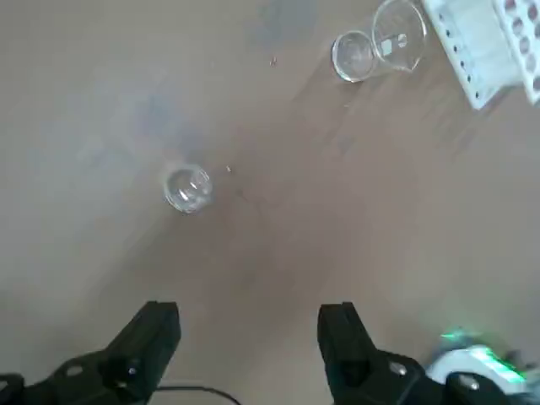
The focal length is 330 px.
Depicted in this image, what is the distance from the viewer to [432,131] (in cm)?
52.7

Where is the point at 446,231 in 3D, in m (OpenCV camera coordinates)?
(0.305, 0.045, 0.568)

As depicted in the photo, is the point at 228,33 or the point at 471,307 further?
the point at 471,307

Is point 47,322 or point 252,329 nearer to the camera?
point 47,322

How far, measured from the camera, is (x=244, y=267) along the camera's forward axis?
1.467 ft

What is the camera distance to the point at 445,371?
59.5 cm

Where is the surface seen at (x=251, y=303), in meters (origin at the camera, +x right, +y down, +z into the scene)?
(-0.030, 0.136, 0.457)

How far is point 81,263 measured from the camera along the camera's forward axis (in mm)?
377

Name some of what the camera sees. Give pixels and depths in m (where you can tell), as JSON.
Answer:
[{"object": "graduated cylinder", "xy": [380, 51], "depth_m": 0.468}, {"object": "beaker", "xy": [187, 188]}]

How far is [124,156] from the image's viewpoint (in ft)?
1.238

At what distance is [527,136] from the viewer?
1.991 ft

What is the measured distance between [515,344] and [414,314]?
301mm

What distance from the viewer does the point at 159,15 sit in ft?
1.214

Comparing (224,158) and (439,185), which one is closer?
(224,158)

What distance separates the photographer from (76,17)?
0.343m

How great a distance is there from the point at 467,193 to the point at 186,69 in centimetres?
50.4

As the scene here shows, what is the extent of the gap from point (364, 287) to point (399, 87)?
0.316 m

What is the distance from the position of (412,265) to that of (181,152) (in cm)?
41.4
